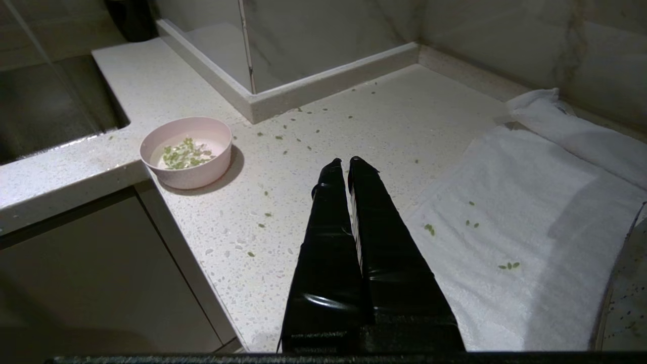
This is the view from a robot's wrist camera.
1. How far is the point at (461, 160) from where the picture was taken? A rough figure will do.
477 millimetres
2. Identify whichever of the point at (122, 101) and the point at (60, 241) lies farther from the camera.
the point at (122, 101)
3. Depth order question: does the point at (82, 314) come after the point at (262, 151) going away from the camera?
yes
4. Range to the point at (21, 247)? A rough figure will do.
462 millimetres
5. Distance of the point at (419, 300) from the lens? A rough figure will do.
72 millimetres
